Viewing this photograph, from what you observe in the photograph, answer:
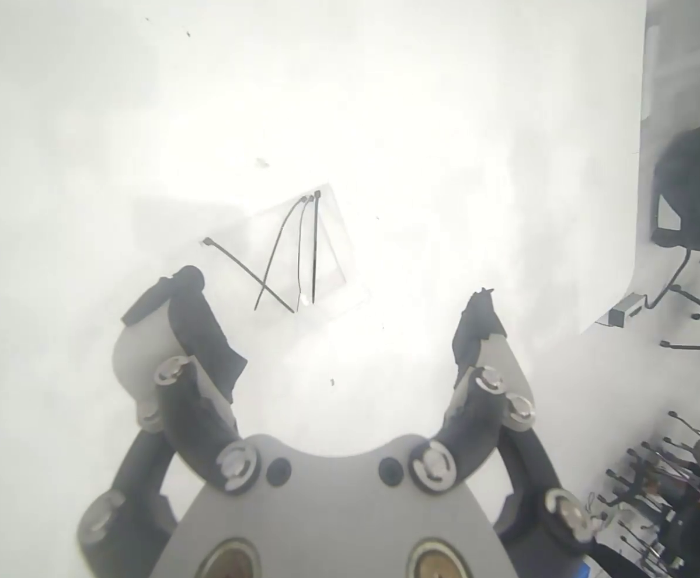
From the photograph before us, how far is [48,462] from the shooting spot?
0.180m

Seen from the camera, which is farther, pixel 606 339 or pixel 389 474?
pixel 606 339

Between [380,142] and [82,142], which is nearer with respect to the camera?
[82,142]

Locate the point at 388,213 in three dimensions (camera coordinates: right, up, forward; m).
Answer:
(0.036, 0.071, 0.246)

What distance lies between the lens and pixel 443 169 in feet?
0.850

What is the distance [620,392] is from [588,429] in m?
0.428

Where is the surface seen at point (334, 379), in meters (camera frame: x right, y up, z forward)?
(-0.016, -0.092, 0.266)

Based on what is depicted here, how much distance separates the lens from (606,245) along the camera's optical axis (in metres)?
0.403

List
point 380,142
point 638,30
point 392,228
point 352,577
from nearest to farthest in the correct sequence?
1. point 352,577
2. point 380,142
3. point 392,228
4. point 638,30

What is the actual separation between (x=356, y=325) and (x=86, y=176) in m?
0.227

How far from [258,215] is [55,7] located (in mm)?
146

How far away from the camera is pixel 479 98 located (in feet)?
0.835

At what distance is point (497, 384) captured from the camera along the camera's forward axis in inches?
3.16

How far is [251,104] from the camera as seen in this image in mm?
181

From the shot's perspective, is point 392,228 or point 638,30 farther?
point 638,30

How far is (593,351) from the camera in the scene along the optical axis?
1.925 meters

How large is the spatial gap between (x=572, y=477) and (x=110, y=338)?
11.052 ft

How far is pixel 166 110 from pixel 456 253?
0.281m

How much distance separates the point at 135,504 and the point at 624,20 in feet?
1.855

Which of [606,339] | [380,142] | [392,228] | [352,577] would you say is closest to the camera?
[352,577]

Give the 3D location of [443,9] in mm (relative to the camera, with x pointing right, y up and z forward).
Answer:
(78, 235, 219)

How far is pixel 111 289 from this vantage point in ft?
0.567

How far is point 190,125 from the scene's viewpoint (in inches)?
6.66
